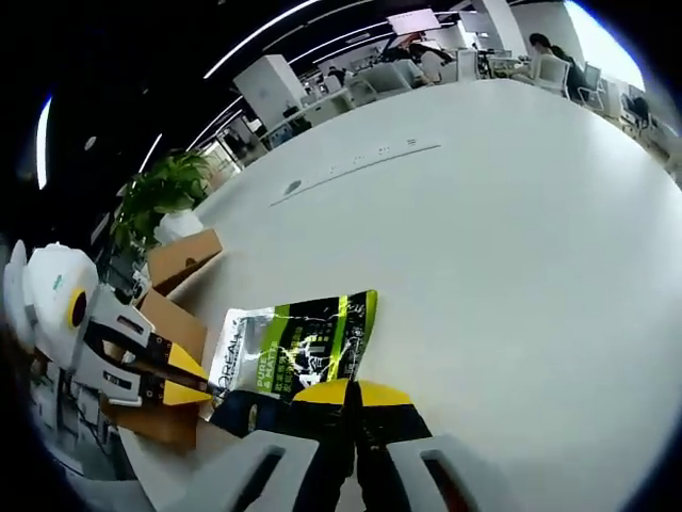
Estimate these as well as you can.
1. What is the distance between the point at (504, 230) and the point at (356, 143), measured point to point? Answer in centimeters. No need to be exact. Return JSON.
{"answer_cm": 35}
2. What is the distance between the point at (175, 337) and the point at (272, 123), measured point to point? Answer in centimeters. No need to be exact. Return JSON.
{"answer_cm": 541}
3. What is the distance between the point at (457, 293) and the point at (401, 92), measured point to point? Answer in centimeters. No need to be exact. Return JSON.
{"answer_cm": 224}
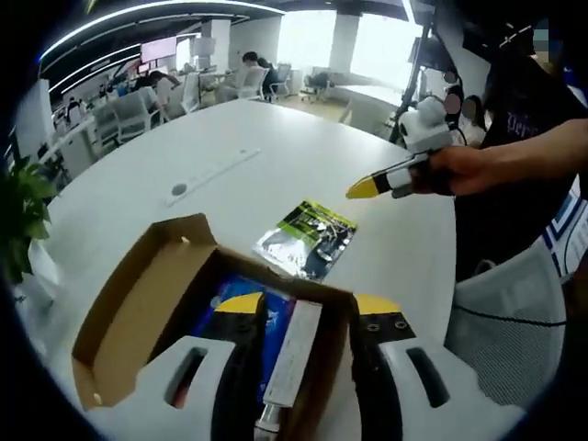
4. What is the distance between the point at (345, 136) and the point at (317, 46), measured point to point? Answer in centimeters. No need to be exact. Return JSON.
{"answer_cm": 486}
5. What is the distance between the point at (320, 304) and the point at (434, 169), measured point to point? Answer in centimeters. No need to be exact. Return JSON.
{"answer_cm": 22}
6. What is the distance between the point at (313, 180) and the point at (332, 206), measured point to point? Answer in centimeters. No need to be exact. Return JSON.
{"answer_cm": 9}
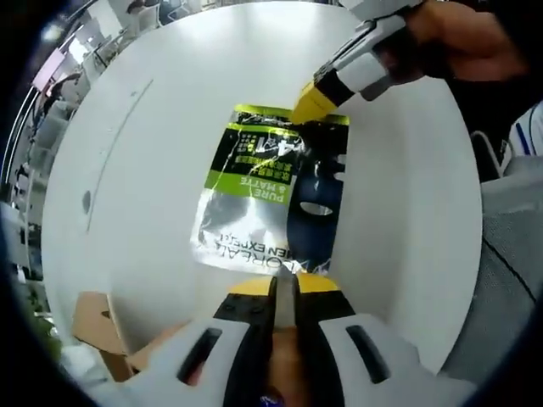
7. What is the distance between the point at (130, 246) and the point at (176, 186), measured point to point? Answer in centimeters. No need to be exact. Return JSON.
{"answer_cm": 9}
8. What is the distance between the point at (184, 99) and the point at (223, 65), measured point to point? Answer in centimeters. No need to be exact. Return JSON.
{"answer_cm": 8}
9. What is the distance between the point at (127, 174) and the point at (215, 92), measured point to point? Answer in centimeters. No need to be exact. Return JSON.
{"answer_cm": 15}
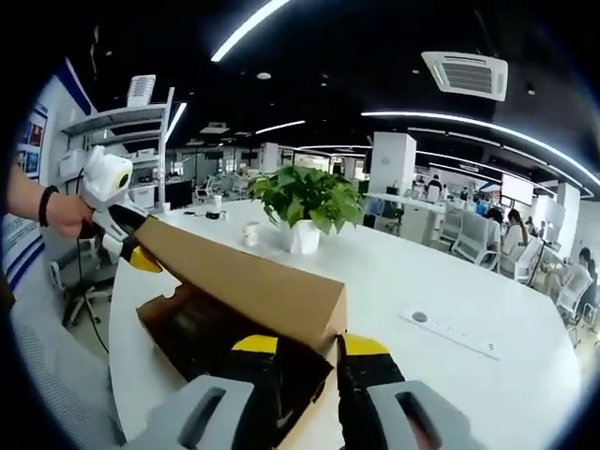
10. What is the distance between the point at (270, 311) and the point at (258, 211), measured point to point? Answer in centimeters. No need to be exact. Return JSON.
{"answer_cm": 127}
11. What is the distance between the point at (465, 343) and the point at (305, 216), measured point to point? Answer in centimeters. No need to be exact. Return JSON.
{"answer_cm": 57}
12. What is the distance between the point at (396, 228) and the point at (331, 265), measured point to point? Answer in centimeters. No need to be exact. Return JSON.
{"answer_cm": 374}
